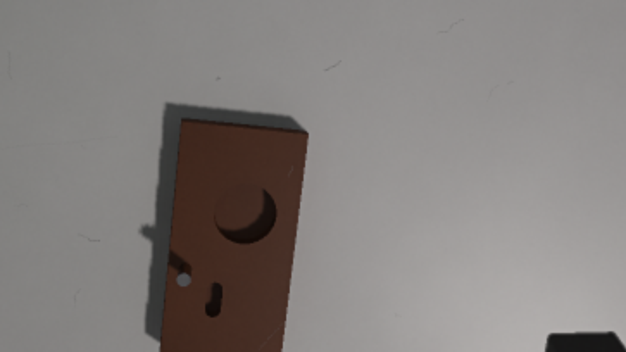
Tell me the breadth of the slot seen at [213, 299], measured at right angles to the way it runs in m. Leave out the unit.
0.007
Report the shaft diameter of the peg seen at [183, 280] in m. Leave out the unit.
0.006
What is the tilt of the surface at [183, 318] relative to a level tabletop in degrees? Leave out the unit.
0
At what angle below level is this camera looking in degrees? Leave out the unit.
75
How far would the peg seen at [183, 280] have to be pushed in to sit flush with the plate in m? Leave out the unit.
0.013
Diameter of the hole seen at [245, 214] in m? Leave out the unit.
0.028
